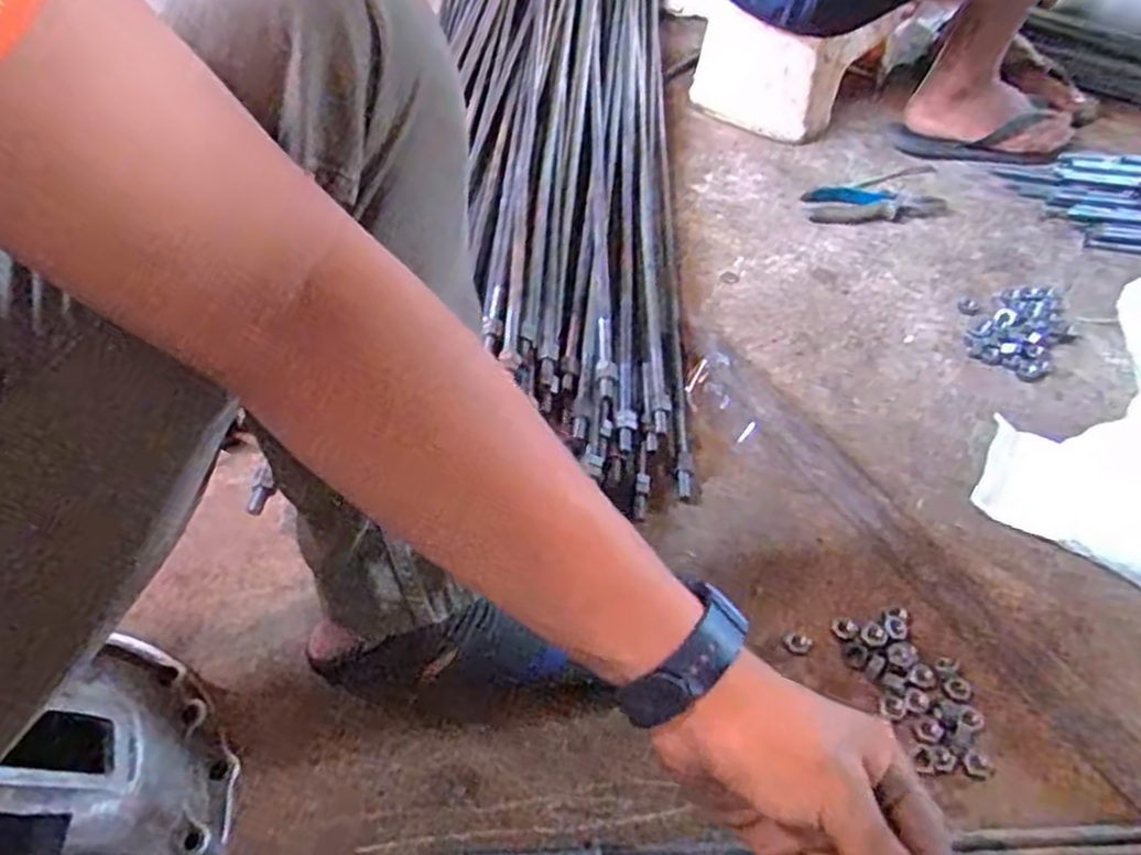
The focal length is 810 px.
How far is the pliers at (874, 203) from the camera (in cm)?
102.4
